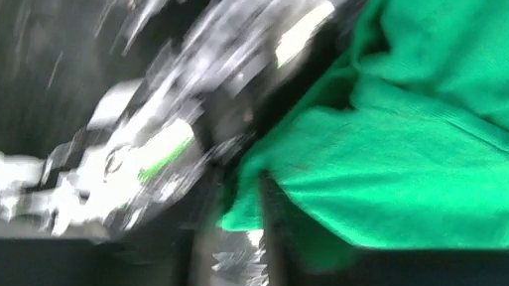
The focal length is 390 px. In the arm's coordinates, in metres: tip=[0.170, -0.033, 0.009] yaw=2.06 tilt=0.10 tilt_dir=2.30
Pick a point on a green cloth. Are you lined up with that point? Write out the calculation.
Green cloth: pixel (422, 145)
Where the gripper would land: (238, 178)
Error right in the image ≈ 0.064 m
Error up in the image ≈ 0.022 m
Image right, in the arm's axes = (cos(yaw), sin(yaw)) = (cos(2.06), sin(2.06)) = (-0.470, 0.883)
Image up, in the arm's axes = (-sin(yaw), cos(yaw)) = (-0.883, -0.470)
Move = error right · image right + error up · image up = 0.064 · (-0.470, 0.883) + 0.022 · (-0.883, -0.470) = (-0.050, 0.046) m
Target = tip + move = (0.170, -0.033) + (-0.050, 0.046) = (0.120, 0.013) m
Length of the move = √((-0.050)² + 0.046²) = 0.068 m
Lined up (within 0.02 m)? 0.068 ≥ 0.02, so no
